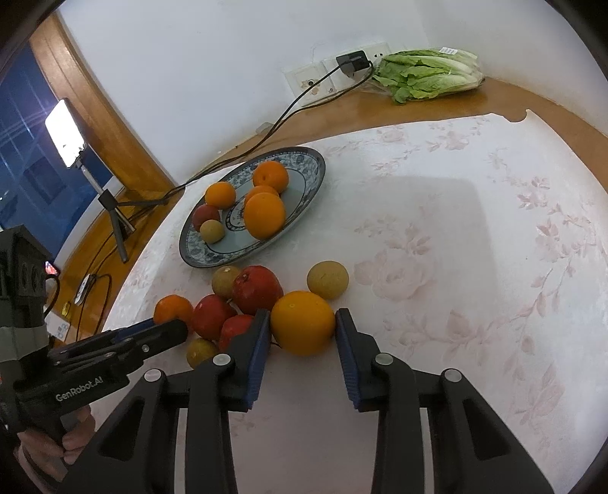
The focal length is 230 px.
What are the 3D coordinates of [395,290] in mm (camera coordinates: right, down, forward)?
(52, 20, 127)

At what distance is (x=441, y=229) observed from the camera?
13.5cm

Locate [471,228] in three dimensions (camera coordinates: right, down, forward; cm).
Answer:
(10.9, -1.7, 12.4)

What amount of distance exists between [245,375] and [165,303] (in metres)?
0.117

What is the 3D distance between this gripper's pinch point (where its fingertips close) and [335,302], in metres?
0.022

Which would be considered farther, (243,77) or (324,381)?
(243,77)

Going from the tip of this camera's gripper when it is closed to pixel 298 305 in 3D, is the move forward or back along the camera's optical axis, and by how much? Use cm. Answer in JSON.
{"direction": "back", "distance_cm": 2.1}

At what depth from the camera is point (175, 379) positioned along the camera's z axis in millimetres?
67

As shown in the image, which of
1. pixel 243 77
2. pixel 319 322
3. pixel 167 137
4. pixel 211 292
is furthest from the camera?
pixel 167 137

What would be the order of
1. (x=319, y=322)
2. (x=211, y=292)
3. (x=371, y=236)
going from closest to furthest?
(x=319, y=322) < (x=371, y=236) < (x=211, y=292)

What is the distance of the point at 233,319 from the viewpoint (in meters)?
0.127

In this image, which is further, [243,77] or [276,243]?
[243,77]

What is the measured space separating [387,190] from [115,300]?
15.60 inches

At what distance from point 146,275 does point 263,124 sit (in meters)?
0.377

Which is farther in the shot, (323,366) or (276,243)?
(276,243)

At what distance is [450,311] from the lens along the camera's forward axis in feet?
0.343

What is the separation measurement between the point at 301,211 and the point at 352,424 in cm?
14.8

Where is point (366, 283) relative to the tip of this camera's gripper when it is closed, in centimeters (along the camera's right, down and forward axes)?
(3.7, -2.0, 0.9)

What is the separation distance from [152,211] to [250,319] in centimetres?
49.2

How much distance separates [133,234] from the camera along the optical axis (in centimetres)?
44.2

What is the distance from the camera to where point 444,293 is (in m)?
0.112

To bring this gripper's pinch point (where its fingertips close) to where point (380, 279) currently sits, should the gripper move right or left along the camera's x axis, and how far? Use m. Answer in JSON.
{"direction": "right", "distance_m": 0.044}

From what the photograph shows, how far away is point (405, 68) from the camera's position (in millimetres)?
274

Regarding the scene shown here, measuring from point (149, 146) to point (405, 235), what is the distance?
0.518m

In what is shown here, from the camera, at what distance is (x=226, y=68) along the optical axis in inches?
13.29

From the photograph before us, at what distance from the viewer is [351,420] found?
9.3 centimetres

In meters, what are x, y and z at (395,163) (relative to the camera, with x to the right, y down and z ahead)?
(0.084, -0.085, 0.194)
